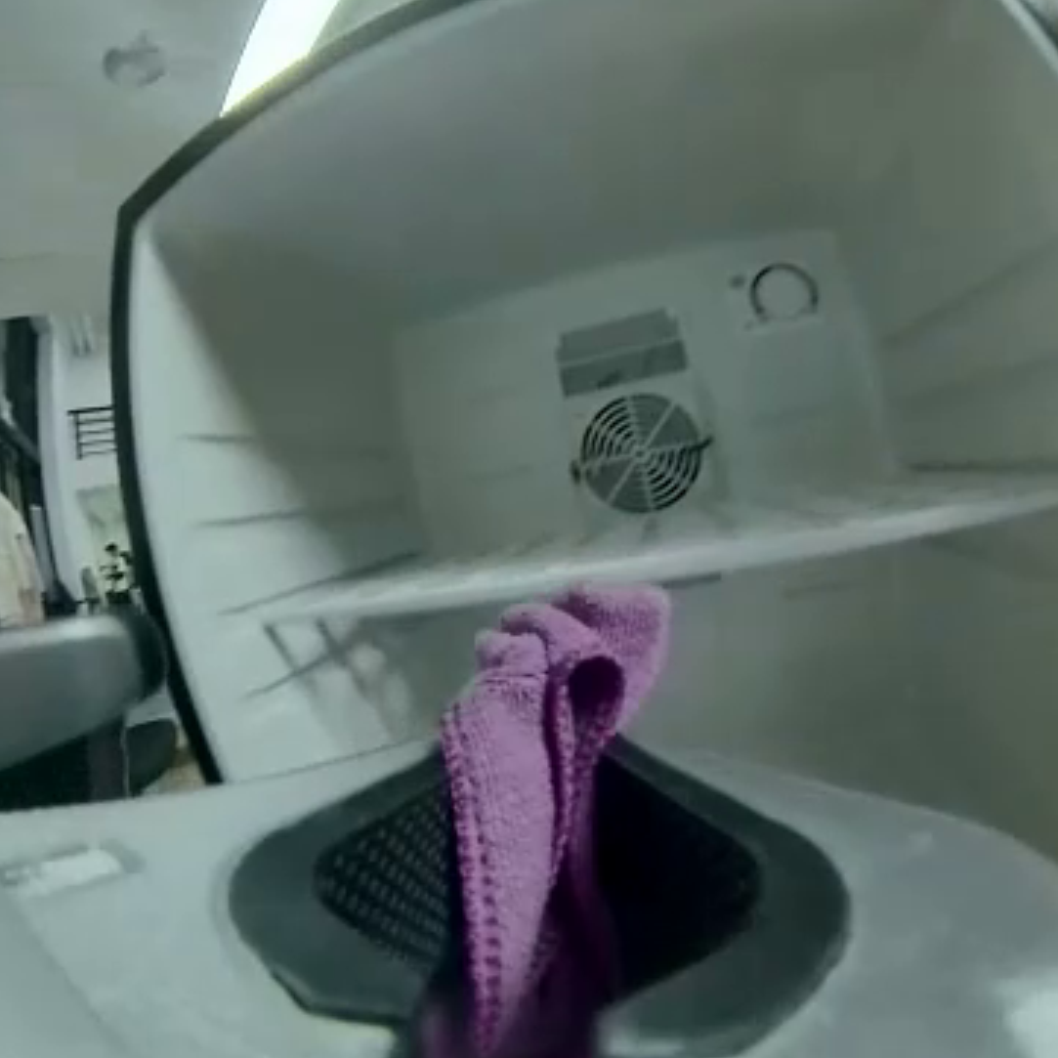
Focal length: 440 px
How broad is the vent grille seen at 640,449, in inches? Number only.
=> 3.2
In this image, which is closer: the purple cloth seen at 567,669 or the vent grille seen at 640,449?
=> purple cloth
